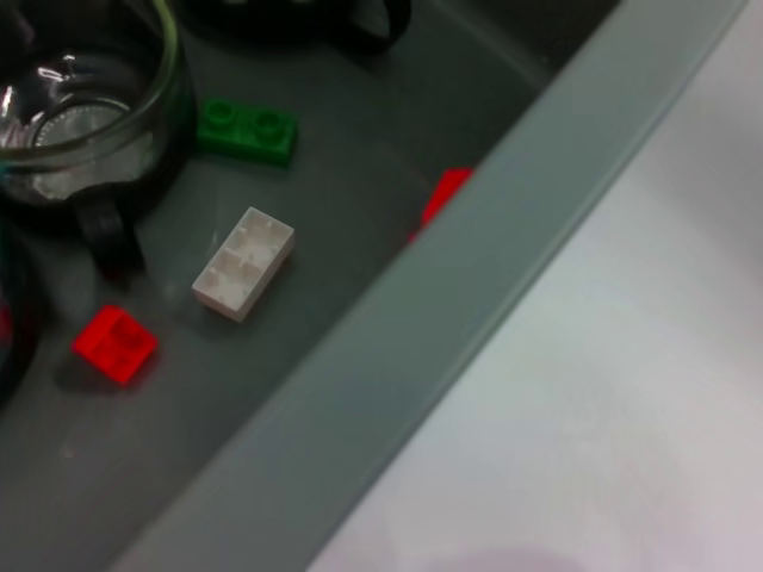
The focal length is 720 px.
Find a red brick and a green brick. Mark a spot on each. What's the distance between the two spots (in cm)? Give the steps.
Red brick: pixel (115, 343), depth ≈ 20.4 cm
Green brick: pixel (247, 130), depth ≈ 24.1 cm
Gap in the image plane ≈ 7.4 cm
Depth gap = 24.1 - 20.4 = 3.7 cm
Total distance = √(gap in the image plane² + depth gap²) = √(7.4² + 3.7²) = 8.3 cm
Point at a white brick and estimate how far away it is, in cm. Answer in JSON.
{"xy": [244, 263], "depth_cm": 21.8}
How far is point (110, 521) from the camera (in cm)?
19.7
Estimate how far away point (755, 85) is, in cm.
28.0
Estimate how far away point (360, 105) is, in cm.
26.0
